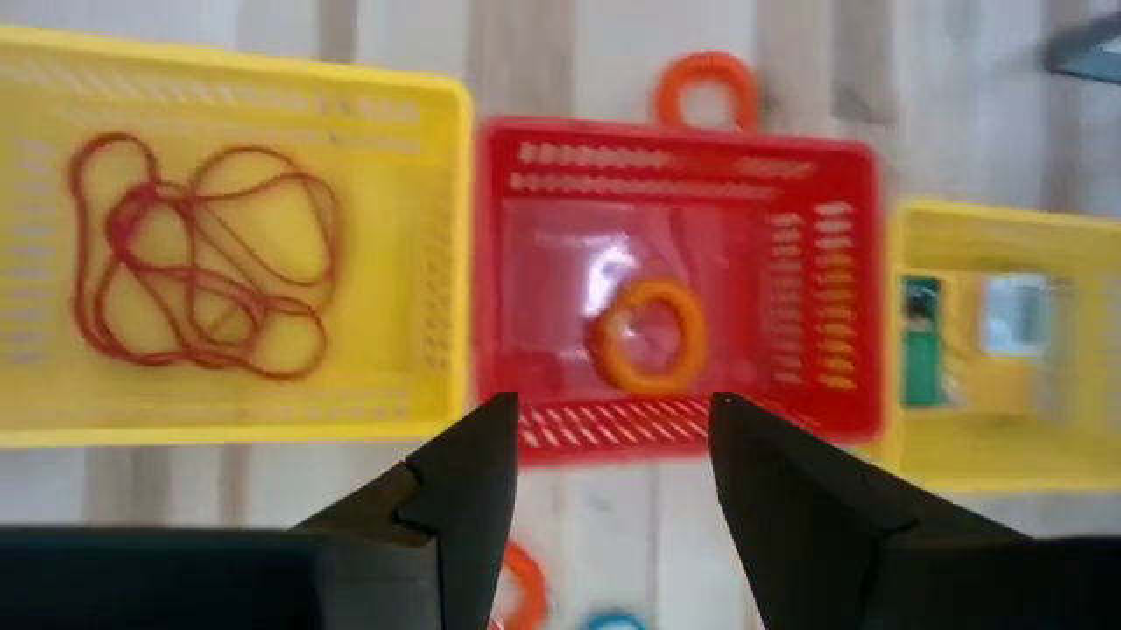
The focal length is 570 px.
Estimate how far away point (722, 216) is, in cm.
25.8
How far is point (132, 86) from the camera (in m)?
0.17
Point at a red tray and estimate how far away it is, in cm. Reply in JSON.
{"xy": [733, 263], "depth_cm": 26.0}
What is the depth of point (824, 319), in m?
0.23
